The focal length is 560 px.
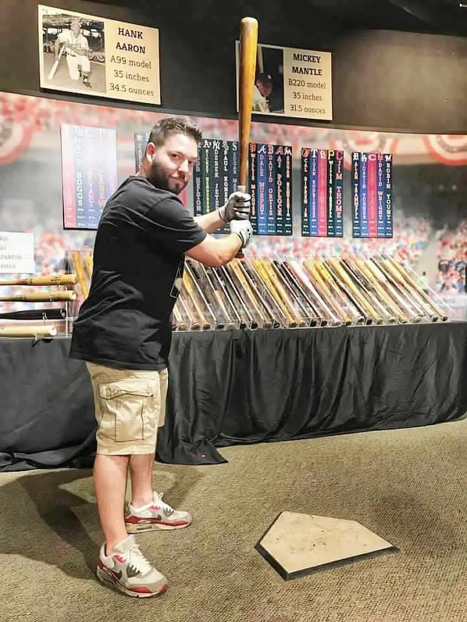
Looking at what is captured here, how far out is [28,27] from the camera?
3283 mm

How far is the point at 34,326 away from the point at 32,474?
751mm

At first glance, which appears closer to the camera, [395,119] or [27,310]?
[27,310]

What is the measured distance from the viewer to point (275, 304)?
134 inches

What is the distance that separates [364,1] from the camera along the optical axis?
159 inches

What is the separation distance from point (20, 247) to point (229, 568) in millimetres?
2240

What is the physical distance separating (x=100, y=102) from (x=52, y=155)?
450 millimetres

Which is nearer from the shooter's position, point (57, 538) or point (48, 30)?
point (57, 538)

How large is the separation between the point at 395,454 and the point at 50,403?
1.86m

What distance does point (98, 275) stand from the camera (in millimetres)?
1881

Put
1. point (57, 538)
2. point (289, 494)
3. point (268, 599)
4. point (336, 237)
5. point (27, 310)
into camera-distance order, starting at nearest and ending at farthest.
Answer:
1. point (268, 599)
2. point (57, 538)
3. point (289, 494)
4. point (27, 310)
5. point (336, 237)

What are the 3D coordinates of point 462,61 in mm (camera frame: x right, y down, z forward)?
(1739, -1896, 4250)

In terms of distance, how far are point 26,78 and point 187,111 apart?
986 millimetres

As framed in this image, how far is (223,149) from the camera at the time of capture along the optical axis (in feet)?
12.1

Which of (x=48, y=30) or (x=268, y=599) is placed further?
(x=48, y=30)

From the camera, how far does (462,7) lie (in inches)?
166

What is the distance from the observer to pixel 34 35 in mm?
3293

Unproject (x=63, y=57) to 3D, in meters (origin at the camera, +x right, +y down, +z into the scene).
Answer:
(-1.02, -1.51, 3.34)

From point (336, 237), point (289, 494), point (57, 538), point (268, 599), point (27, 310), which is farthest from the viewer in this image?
point (336, 237)

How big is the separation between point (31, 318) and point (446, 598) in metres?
2.36

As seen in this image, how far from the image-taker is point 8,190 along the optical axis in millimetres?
3250

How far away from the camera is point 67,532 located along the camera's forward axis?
215 cm

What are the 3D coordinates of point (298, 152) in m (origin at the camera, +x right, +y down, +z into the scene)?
(0.45, -1.10, 3.88)
